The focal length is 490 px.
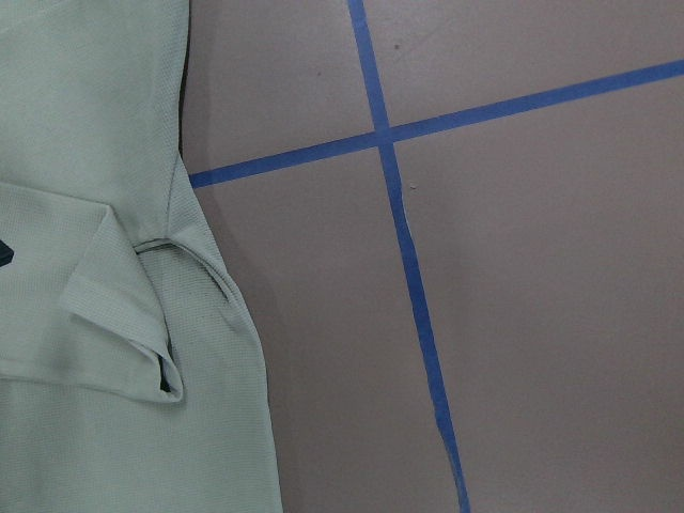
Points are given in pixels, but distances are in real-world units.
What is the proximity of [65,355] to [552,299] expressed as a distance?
326 millimetres

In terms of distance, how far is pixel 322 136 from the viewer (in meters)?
0.333

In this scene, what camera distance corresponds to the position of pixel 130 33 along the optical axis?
1.111ft

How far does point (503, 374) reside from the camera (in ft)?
1.045

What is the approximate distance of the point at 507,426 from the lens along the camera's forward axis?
317 mm

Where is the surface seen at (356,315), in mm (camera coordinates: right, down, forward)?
(9, 40, 326)

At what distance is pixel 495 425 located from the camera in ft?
1.042

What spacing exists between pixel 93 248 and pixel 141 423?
0.122 m

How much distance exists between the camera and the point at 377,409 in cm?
32.3

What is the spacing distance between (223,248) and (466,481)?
0.220m

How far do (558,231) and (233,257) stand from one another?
8.43 inches

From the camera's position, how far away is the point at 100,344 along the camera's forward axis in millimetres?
334

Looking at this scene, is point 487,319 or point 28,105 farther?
point 28,105

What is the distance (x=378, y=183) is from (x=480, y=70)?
0.101 meters

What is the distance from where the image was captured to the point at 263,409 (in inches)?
12.55

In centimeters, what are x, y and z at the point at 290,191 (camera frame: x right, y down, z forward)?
(-3.6, -4.3, 33.3)

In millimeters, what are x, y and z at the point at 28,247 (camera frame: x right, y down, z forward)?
(-216, -5, 339)

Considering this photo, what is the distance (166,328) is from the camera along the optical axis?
0.331 meters

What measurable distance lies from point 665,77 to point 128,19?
360 millimetres

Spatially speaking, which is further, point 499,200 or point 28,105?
point 28,105
